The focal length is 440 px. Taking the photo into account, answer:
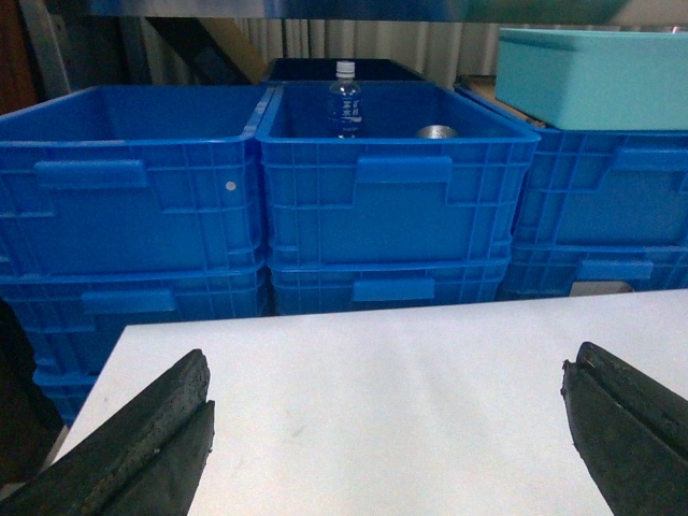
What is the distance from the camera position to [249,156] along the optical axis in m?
0.465

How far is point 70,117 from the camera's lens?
64.9 centimetres

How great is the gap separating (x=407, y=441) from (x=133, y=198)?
1.207 feet

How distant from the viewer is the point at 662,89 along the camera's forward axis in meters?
0.490

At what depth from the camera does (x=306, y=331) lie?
50.8cm

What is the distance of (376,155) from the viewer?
46.5cm

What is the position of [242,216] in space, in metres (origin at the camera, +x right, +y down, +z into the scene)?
(-0.124, -0.059, 0.491)

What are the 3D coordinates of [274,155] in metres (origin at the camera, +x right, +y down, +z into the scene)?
(-0.082, -0.120, 0.460)

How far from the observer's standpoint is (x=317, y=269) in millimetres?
532

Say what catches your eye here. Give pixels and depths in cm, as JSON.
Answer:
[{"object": "white table", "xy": [388, 366], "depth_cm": 46.4}]

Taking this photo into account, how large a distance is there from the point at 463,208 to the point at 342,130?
1.110 ft

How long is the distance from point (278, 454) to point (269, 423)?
0.035 metres

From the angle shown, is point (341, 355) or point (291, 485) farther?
point (341, 355)

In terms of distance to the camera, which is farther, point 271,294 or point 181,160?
point 271,294

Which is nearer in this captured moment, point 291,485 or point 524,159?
point 291,485

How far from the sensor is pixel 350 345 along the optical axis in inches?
19.25

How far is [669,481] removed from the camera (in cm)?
6.9

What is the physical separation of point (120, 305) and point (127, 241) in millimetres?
82
